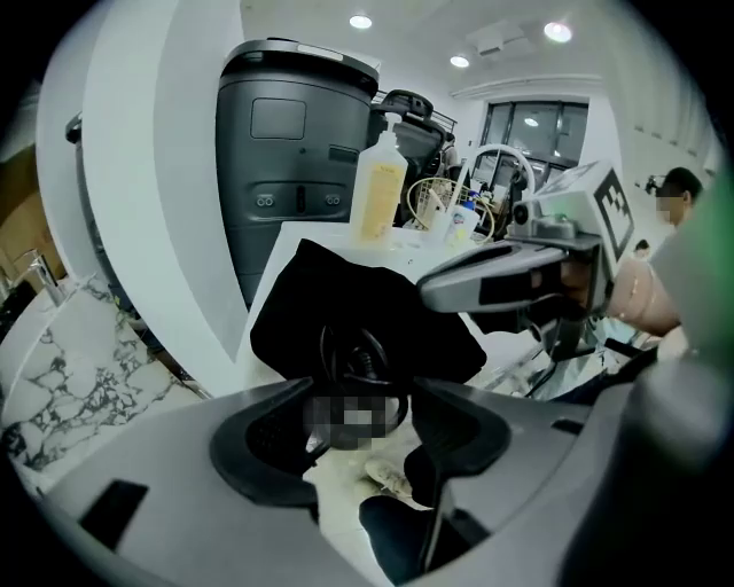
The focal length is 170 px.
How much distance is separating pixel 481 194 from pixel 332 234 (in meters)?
2.722

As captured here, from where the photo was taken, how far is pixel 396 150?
0.307 m

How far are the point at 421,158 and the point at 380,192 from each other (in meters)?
0.876

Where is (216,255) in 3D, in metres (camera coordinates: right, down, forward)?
(-0.411, -0.105, 0.379)

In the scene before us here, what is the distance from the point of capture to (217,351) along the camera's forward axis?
38.6 cm

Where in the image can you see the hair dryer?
(365,355)

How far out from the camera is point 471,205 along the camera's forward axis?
43.8 cm

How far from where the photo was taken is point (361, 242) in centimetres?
41.6

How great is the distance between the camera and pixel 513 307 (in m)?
0.093

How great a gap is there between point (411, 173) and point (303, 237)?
949 mm

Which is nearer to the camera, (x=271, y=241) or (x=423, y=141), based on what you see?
(x=271, y=241)

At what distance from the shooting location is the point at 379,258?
0.445 metres

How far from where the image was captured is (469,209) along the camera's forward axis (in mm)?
439

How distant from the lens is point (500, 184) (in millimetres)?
3451

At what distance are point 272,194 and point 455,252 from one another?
2.007 feet

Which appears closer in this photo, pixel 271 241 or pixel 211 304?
pixel 211 304

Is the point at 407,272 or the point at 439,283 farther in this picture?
the point at 407,272

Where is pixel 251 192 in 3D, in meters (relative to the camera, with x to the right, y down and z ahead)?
(-0.353, -0.312, 0.428)
